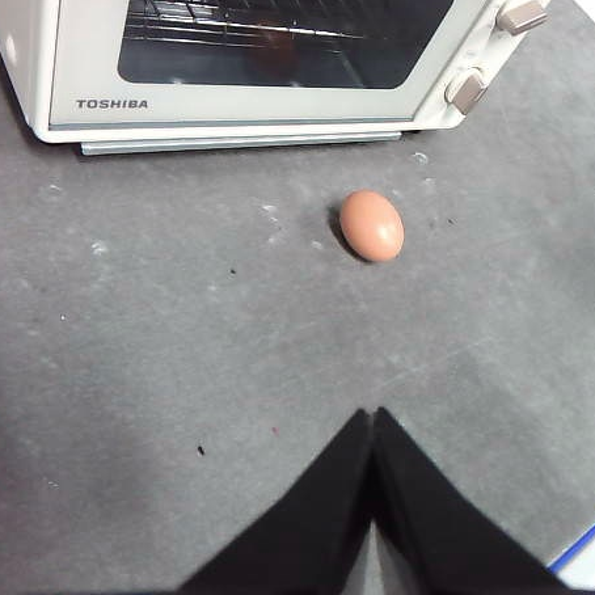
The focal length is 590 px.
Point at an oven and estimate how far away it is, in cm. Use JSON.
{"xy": [89, 45], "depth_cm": 31.2}
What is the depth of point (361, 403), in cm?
38.2
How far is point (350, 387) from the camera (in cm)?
38.4
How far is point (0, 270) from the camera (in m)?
0.32
